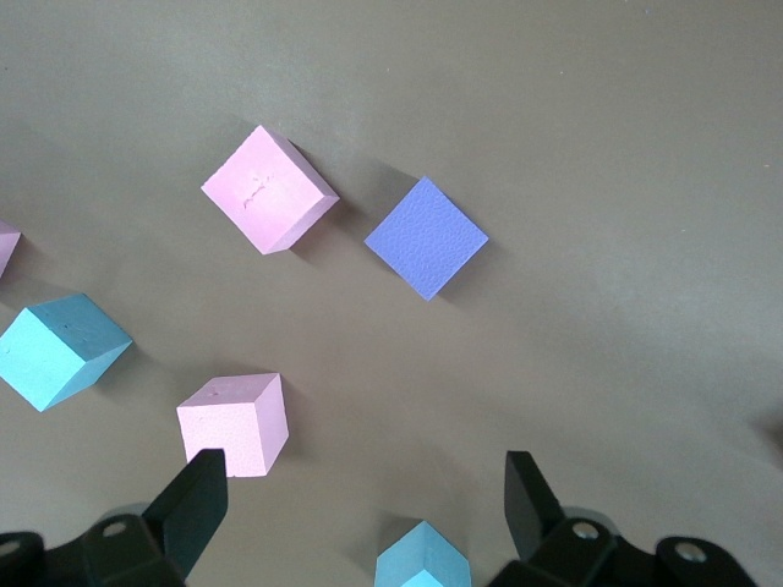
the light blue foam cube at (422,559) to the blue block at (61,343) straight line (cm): 32.7
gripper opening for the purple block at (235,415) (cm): 8.3
